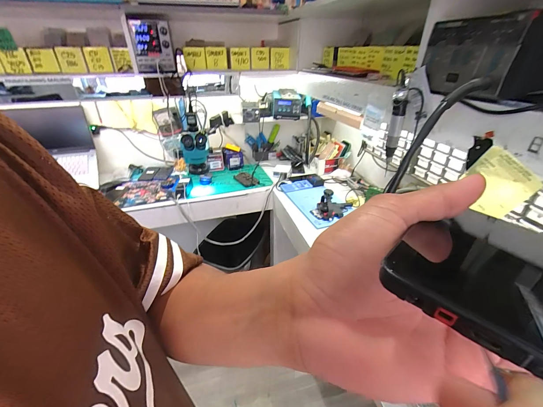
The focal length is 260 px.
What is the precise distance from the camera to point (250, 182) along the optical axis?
138.5cm

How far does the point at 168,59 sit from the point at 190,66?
0.181 metres

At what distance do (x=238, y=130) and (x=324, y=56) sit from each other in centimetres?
66.0

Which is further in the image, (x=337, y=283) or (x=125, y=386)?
(x=125, y=386)

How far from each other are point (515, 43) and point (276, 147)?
1.265 metres

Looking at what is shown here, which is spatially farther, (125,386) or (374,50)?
(374,50)

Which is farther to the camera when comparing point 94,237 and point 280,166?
point 280,166

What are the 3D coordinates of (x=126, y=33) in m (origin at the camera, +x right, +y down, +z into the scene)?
(-0.536, -0.629, 0.967)

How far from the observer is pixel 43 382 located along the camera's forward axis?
0.129 m

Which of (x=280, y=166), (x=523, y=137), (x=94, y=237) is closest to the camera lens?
(x=94, y=237)

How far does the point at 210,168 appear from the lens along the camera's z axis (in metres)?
1.493

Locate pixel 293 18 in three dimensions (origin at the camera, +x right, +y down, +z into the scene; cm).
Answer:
(9.5, -78.9, 111.7)

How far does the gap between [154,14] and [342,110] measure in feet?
2.394

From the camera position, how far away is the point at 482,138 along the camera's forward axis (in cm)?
47.9

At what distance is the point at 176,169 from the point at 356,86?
3.470ft

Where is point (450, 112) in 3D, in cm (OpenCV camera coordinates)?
(34.8, -17.6, 50.8)

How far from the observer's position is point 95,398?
0.148 m

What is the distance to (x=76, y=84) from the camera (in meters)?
2.134

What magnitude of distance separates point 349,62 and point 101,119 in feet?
3.853

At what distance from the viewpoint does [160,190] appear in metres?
1.332

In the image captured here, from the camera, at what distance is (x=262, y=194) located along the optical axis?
1.321m

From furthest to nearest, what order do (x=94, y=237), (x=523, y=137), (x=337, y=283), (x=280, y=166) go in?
(x=280, y=166), (x=523, y=137), (x=94, y=237), (x=337, y=283)

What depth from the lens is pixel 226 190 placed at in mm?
1326
